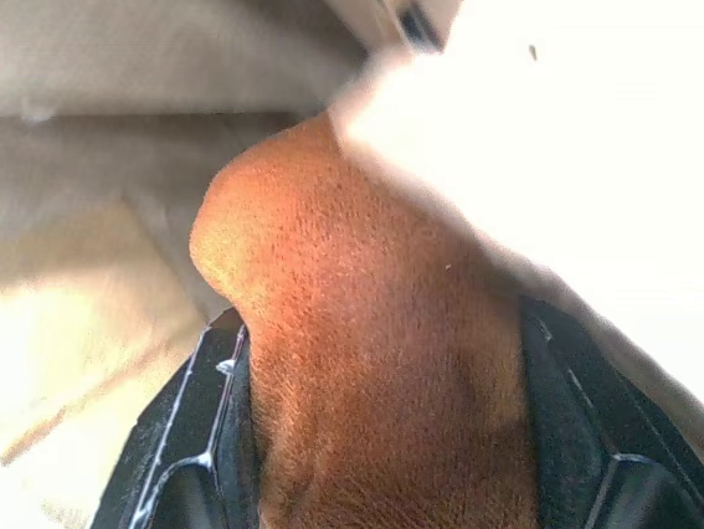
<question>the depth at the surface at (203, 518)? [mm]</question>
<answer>About 67 millimeters from the camera.</answer>
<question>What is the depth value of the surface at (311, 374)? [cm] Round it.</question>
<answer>8 centimeters.</answer>
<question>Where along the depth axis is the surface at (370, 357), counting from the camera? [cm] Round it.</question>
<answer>8 centimeters, roughly.</answer>
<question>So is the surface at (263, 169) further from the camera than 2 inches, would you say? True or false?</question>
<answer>True.</answer>
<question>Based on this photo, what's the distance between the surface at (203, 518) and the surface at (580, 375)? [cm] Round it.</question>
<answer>Roughly 6 centimeters.</answer>
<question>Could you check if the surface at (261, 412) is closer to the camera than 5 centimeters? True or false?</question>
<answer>False.</answer>
